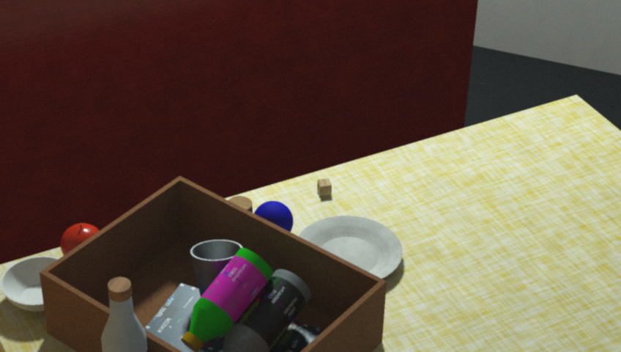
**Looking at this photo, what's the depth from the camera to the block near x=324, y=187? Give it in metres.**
Approximately 2.27 m.

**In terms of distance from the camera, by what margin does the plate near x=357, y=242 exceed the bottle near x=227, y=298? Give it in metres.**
Looks like 0.30 m.

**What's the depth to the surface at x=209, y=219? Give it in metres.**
About 2.10 m from the camera.

